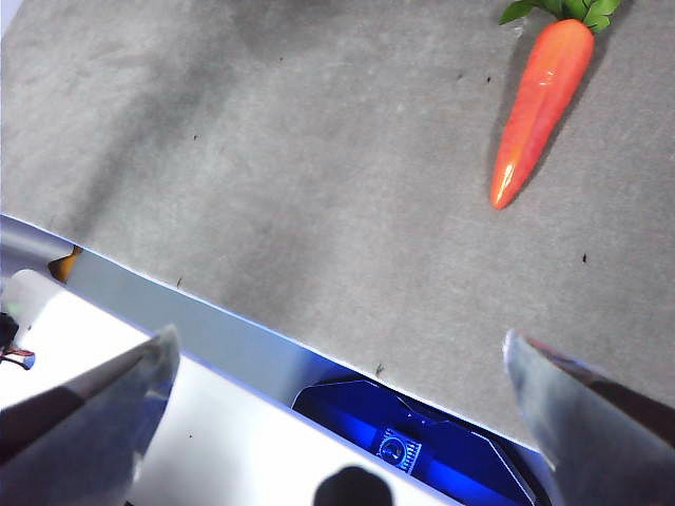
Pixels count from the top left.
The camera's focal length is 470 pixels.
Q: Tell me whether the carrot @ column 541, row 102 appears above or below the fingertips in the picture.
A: above
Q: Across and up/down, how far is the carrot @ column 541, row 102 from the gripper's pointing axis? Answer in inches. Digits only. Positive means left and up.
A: (-5.4, 1.9)
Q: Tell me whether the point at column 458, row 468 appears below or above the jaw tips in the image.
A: below
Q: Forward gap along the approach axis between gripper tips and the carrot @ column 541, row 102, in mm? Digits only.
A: 231
